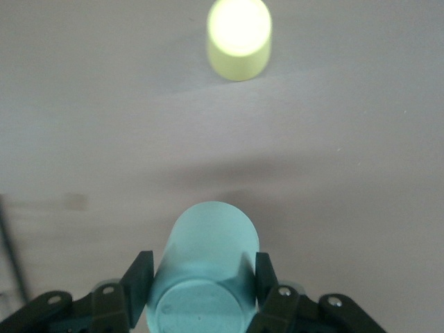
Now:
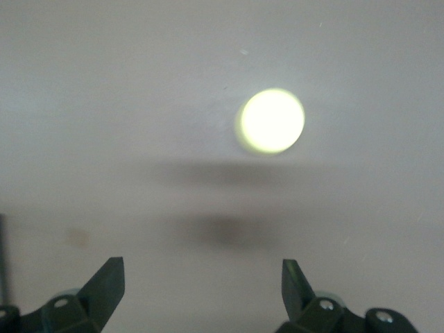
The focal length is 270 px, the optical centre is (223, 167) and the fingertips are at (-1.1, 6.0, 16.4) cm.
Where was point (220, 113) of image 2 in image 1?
[192, 45]
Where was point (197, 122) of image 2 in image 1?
[172, 59]
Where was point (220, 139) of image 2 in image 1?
[198, 71]
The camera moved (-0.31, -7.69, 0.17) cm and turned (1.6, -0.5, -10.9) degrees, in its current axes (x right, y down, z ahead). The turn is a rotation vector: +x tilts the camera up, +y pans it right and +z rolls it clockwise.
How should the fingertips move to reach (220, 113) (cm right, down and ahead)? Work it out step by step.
Match in image 1: (192, 45)
Lens distortion: small
Corrected for the turn = (192, 45) rotated by (-1.6, 0.5, 10.9) degrees = (217, 51)
Disparity in y = 51 − 113 = -62 px
Pixels from centre = 51 − 167 = -116 px
Depth = (focal length × move down − pixels from centre × move ahead) / disparity = (270 × (-7.69) − (-116) × 0.17) / (-62) = (-2076.3 − (-19.72)) / (-62) = -2056.58 / (-62) = 33.2 cm
Right of the camera = (x − centre x) × depth / focal length = (220 − 223) × 33.2 / 270 = -0.4 cm
Down from the camera = (y − centre y) × depth / focal length = (113 − 167) × 33.2 / 270 = -6.6 cm
From the fingertips = (right, down, depth) − fingertips = (-0.4, -6.6, 33.2) − (-1.1, 6.0, 16.4) = (0.7, -12.6, 16.8) cm
Between the fingers? no
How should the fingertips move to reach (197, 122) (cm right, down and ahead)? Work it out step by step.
Match in image 1: (172, 59)
Lens distortion: small
Corrected for the turn = (172, 59) rotated by (-1.6, 0.5, 10.9) degrees = (195, 60)
Disparity in y = 60 − 122 = -62 px
Pixels from centre = 60 − 167 = -107 px
Depth = (focal length × move down − pixels from centre × move ahead) / disparity = (270 × (-7.69) − (-107) × 0.17) / (-62) = (-2076.3 − (-18.19)) / (-62) = -2058.11 / (-62) = 33.2 cm
Right of the camera = (x − centre x) × depth / focal length = (197 − 223) × 33.2 / 270 = -3.2 cm
Down from the camera = (y − centre y) × depth / focal length = (122 − 167) × 33.2 / 270 = -5.5 cm
From the fingertips = (right, down, depth) − fingertips = (-3.2, -5.5, 33.2) − (-1.1, 6.0, 16.4) = (-2.1, -11.5, 16.8) cm
Between the fingers? no
